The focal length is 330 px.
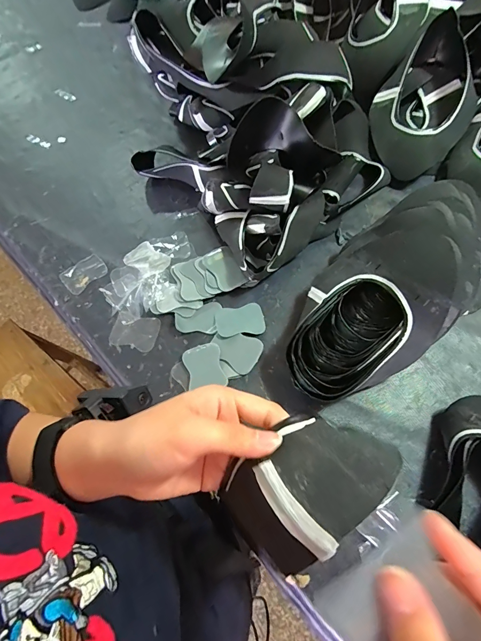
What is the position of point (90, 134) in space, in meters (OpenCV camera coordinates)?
(-0.347, -0.430, 0.761)

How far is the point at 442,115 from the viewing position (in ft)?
2.003

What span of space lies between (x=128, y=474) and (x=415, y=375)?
1.453 feet

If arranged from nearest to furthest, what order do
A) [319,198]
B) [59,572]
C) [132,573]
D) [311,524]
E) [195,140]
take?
1. [311,524]
2. [59,572]
3. [132,573]
4. [319,198]
5. [195,140]

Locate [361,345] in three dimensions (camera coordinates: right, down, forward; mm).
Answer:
(167, 34, 454)

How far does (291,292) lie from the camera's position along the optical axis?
1.830 ft

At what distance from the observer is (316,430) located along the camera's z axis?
0.684 feet

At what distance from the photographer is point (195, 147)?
0.716 metres

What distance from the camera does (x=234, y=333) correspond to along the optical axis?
521mm

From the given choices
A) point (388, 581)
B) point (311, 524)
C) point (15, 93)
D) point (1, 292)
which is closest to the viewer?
point (388, 581)

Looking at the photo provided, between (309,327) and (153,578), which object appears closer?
(153,578)

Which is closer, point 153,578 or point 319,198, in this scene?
point 153,578

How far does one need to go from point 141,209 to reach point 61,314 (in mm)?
248

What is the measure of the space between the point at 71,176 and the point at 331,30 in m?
0.657

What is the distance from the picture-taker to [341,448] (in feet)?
0.687

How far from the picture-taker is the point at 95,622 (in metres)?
0.197

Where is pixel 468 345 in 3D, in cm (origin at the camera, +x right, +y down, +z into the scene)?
(35.2, 3.8, 51.0)

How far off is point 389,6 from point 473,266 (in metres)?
0.566

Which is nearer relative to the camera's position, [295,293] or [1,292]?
[295,293]

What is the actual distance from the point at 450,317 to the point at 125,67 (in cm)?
90.8

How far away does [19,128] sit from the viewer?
0.763 m

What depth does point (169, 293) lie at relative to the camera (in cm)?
55.8

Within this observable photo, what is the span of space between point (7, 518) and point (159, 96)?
874 millimetres
